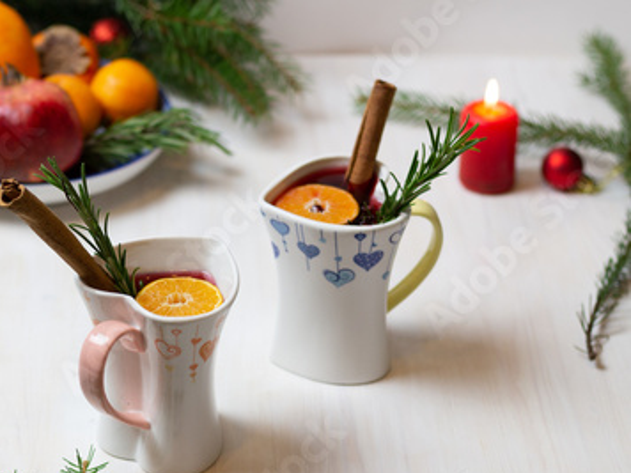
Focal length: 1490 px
For my depth test, please say which of the pomegranate and the cinnamon stick near (369, 142) is the farther object. -> The pomegranate.
How far back from the lens is the red candle? -> 102.2 centimetres.
distance from camera to the blue and white plate? -> 99.5 centimetres.
Figure out the depth difference between the surface at (307, 32) and the closer mug with green handle near (337, 286) -> 39.9 centimetres.
Guess how far the mug with pink handle near (158, 364) is from the lens. -> 78.9 centimetres.
The surface at (206, 217) is how far from the camera? -> 102.6 centimetres.
What's the range from the camera to the surface at (580, 192)? -> 104.2 centimetres.
Work out how far the surface at (537, 332) is from the camera's viewpoint. -> 91.9 centimetres.
